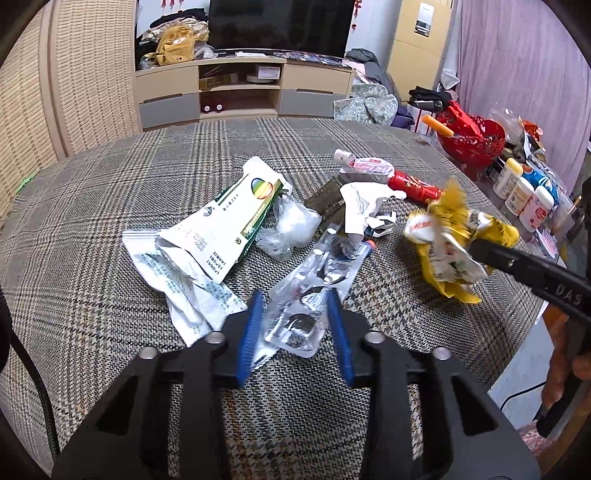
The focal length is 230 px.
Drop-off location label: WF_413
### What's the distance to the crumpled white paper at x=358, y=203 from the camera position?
0.173m

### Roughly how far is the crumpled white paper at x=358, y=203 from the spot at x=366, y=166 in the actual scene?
0.120m

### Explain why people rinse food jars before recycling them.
Rinsing removes leftover food that could smell, attract pests or spoil other recyclables.

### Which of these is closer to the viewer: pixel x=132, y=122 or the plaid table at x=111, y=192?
The plaid table at x=111, y=192

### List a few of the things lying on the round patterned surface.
Crumpled packets, clear plastic packaging, a red tube

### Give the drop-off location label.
WF_413

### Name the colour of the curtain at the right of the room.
The curtain is a pale purple.

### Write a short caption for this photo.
A gripper reaches towards a scatter of empty packaging in a lived-in room.

